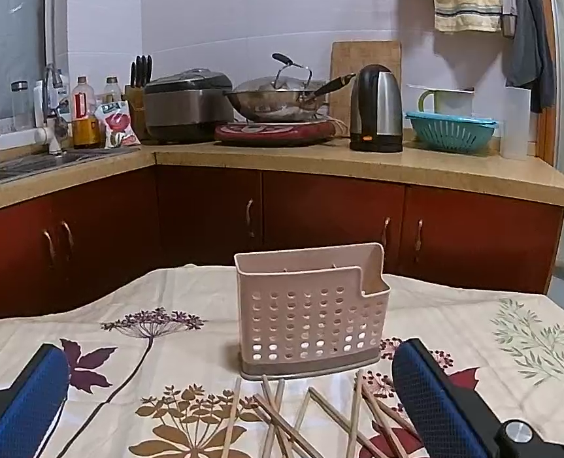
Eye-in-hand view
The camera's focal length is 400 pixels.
How do the point at 39,86 and the point at 230,47 compare, which is closer to the camera?
the point at 39,86
Is the pink perforated utensil holder at 308,316 less than 100 centimetres from the camera? Return a boolean.
true
Depth estimate for the point at 34,223, please. A rough figure will do. Say it as you would aloud.
seventy-eight centimetres
Not the pixel distance, the real one: how far is the pink perforated utensil holder at 308,316 from the corner kitchen counter at 357,159? A rough figure will do. Say it as you would aloud.
fifty-four centimetres
Is the corner kitchen counter at 357,159 less than 190 centimetres away from where the picture was taken? Return a boolean.
true
The point at 370,43 is less than 200 centimetres from camera, true? Return a boolean.
true
How far does the point at 315,206 lie from the point of view of this shot? A rough figure will do. Say it as you would aloud.
ninety-six centimetres
What's the distance from my viewpoint to the point at 229,104? A rough figure will do. Say it as you would aloud.
one hundred twenty-nine centimetres
